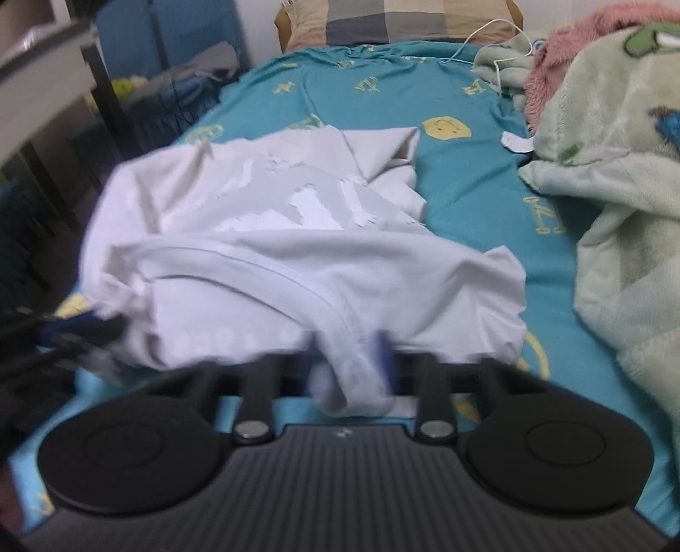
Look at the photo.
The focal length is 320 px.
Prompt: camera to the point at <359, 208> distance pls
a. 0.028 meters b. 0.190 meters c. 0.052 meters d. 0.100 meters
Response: b

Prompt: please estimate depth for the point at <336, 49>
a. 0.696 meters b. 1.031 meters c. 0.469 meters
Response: a

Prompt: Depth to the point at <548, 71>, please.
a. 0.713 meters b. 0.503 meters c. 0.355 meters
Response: c

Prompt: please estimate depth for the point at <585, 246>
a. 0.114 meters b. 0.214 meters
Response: b

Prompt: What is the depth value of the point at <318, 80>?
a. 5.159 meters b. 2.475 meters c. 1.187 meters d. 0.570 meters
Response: d

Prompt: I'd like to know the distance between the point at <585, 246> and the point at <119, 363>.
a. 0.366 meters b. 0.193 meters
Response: a

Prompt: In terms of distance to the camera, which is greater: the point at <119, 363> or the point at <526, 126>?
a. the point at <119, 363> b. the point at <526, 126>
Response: b

